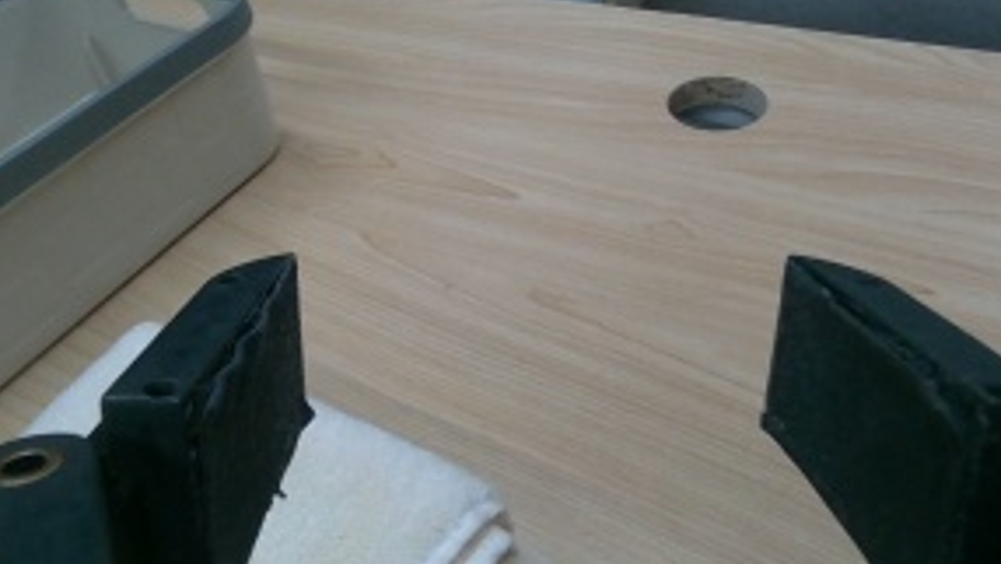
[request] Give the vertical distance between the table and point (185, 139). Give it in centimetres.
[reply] 4.6 centimetres.
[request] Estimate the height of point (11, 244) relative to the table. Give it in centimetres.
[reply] 5.6 centimetres.
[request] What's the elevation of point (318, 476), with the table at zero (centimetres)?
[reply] 5.0 centimetres.
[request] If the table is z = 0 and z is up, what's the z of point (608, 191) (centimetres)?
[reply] 0.0 centimetres.
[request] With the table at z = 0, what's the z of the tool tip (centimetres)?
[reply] 14.7 centimetres.
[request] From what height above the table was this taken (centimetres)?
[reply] 22.9 centimetres.
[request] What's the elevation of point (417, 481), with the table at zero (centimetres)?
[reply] 5.1 centimetres.
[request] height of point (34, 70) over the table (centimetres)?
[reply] 3.5 centimetres.
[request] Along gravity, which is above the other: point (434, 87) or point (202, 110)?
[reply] Point (202, 110).
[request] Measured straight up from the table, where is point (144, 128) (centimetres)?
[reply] 6.3 centimetres.
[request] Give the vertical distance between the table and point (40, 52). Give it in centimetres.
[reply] 4.2 centimetres.
